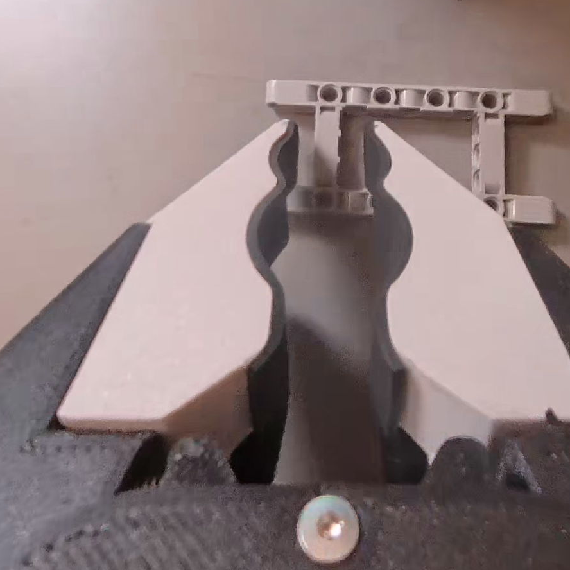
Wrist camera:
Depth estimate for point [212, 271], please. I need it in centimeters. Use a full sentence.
Point [212, 271] is at a depth of 8.8 cm.
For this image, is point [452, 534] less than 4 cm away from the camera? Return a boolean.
false
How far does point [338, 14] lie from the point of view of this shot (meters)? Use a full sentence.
Along the camera's viewing axis, point [338, 14] is 0.153 m out.
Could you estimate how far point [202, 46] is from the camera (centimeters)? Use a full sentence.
The camera is separated from point [202, 46] by 15.8 cm.
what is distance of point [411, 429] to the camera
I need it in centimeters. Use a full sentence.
Point [411, 429] sits 8.0 cm from the camera.
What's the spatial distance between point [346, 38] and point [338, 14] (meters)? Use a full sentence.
Point [346, 38] and point [338, 14] sit about 0.009 m from each other.
